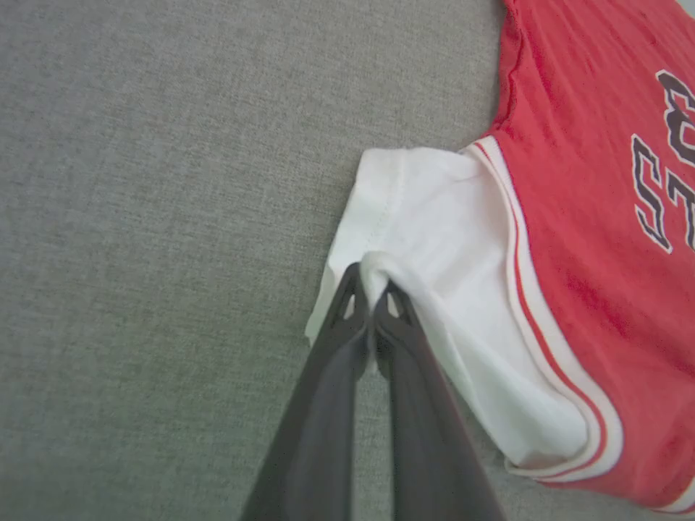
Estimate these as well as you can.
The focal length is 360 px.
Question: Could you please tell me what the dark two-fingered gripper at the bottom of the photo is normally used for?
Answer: Grasping and holding objects

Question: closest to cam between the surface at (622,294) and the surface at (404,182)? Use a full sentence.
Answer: Of the surface at (622,294) and the surface at (404,182), the one in front from the camera's view is the surface at (404,182).

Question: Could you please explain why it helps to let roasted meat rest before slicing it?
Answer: Resting helps the meat keep its juices, so it stays more moist when sliced.

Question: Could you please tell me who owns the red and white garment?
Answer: I'm afraid the photo doesn't show who owns it, so I can't tell.

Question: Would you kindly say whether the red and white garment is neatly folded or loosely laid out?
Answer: It is loosely laid out rather than neatly folded.

